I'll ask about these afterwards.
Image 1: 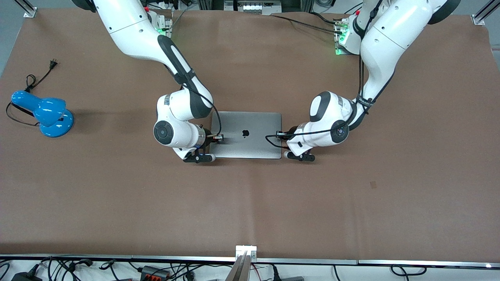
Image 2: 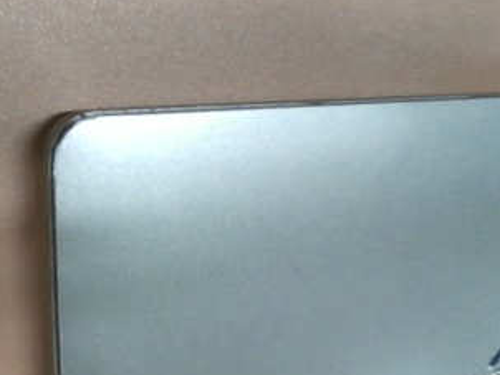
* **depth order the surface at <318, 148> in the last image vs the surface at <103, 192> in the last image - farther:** the surface at <318, 148> in the last image
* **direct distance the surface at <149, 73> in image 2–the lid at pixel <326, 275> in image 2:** 0.078 m
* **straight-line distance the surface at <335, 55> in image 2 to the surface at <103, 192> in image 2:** 0.073 m
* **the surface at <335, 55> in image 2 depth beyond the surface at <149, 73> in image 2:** 0.029 m
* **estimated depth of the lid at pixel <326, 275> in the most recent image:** 0.186 m
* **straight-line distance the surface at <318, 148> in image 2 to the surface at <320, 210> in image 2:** 0.017 m
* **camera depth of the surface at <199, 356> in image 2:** 0.167 m
